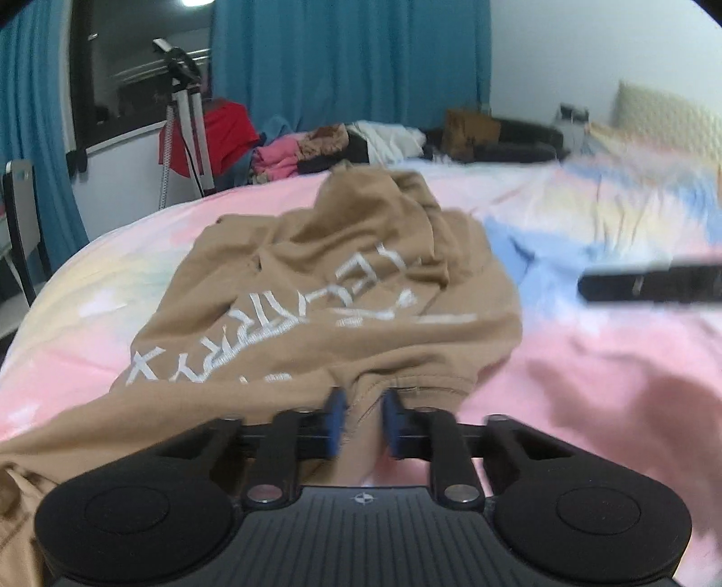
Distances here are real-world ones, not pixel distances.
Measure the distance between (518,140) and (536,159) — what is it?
44.5 cm

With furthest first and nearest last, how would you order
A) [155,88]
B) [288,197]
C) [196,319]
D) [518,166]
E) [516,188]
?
[155,88] → [518,166] → [516,188] → [288,197] → [196,319]

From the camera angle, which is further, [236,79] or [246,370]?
[236,79]

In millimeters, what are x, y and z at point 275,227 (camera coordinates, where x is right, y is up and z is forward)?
(-84, 81, 301)

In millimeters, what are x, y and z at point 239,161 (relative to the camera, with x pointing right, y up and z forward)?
(-499, 610, 1186)

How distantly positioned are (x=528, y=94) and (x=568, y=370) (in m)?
1.949

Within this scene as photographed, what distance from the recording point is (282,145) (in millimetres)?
1240

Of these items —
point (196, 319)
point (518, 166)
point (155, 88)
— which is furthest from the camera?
point (155, 88)

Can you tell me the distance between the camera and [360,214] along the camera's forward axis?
27.0 centimetres

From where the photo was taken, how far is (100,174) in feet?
3.519

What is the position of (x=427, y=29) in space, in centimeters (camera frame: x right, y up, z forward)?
(34.1, 155.0, 131.4)

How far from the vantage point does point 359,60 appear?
1.325 metres

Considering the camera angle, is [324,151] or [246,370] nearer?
[246,370]

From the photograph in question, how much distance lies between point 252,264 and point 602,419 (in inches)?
11.43

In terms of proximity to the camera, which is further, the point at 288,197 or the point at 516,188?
the point at 516,188

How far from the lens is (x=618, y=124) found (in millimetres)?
995

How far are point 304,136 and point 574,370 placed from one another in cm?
140.8

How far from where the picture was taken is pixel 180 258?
1.122 feet

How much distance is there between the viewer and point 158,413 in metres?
0.121

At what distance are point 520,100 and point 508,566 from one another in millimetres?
2146

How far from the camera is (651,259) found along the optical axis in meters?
0.363

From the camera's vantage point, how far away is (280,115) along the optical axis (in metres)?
1.305

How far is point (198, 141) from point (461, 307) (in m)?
1.160
